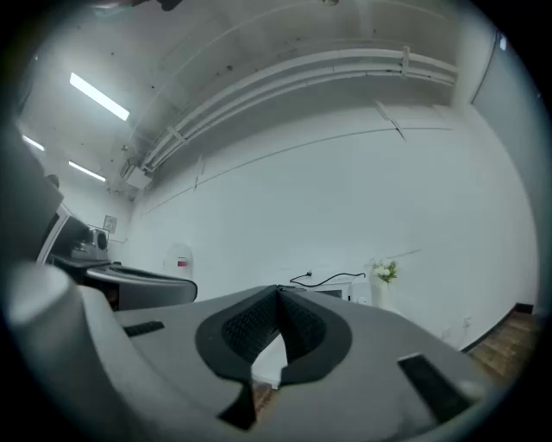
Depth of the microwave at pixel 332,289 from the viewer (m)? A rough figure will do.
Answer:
0.6
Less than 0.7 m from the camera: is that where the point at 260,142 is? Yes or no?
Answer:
No
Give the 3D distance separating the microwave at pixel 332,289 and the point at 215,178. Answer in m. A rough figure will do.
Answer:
1.9
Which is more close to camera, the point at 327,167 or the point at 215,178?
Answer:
point at 327,167
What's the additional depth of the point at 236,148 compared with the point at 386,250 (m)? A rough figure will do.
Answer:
0.9
